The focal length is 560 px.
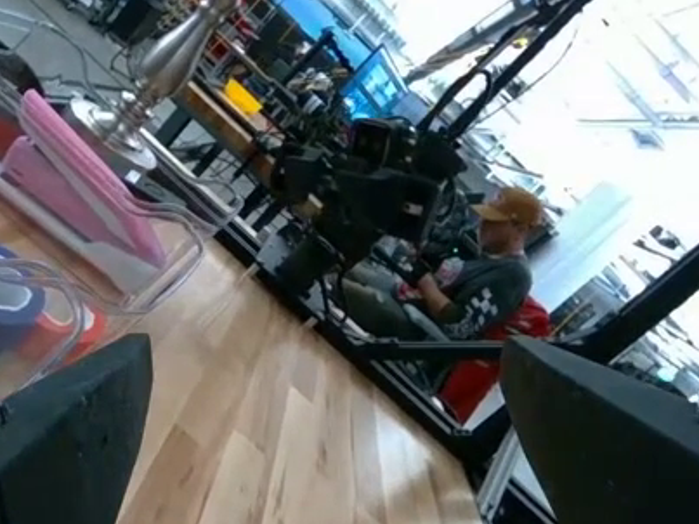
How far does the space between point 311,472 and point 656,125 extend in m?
4.545

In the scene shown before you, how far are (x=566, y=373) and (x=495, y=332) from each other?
2213 mm

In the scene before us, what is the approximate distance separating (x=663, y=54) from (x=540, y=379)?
4.815 meters

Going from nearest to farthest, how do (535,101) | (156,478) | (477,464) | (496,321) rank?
(156,478)
(477,464)
(496,321)
(535,101)

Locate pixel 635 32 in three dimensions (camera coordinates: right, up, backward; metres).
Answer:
(1.971, 1.604, -4.204)

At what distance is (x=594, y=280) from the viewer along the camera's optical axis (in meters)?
4.281

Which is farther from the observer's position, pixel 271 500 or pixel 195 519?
pixel 271 500

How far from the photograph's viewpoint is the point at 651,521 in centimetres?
7.5

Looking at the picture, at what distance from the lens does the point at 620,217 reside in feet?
14.111

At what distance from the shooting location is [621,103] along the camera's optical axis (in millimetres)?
4340

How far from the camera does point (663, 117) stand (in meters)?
4.259

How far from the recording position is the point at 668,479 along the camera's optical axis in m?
0.072

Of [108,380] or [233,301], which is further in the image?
[233,301]

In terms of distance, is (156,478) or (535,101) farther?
(535,101)

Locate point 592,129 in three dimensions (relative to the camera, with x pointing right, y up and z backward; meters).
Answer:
(1.779, 0.986, -4.441)

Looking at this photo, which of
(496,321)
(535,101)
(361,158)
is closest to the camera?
(361,158)

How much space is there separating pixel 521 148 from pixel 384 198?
4.210 meters

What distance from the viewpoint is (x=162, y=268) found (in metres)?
0.463

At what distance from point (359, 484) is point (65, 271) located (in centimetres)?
31.0

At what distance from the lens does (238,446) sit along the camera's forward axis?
392 mm

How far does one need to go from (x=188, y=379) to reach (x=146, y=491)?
0.117m

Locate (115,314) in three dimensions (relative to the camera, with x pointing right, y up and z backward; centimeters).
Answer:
(-16.8, -3.8, -38.3)

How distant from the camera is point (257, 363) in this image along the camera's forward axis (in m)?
0.510
